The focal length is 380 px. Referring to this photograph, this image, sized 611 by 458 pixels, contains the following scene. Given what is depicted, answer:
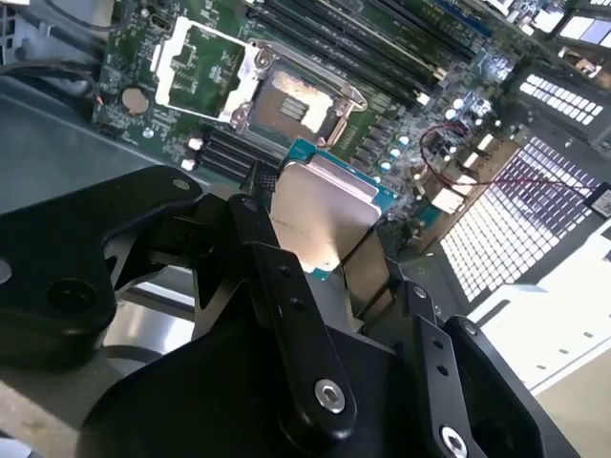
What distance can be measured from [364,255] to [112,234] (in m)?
0.095

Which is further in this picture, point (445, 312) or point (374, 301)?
point (445, 312)

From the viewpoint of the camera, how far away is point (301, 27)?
10.51 inches

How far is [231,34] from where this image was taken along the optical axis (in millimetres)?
272

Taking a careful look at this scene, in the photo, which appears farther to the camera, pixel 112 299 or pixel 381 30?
pixel 381 30

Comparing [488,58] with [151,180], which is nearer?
[151,180]

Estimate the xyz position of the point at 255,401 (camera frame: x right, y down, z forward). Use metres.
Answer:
(-0.008, 0.029, 0.064)

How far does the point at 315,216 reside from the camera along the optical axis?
14.4 centimetres

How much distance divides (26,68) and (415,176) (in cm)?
32.7

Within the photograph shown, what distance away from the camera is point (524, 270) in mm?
243

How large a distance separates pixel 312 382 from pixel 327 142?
27.2 centimetres

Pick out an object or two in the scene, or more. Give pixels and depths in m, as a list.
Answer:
- cpu (319, 216): 0.144 m

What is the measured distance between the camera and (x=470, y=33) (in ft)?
0.893

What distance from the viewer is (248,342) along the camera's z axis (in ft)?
0.243

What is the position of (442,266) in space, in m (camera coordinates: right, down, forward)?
(0.116, 0.032, 0.317)

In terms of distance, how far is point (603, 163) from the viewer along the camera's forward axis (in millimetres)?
217

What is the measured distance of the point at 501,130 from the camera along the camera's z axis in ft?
0.998

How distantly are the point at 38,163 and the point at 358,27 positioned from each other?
0.240m
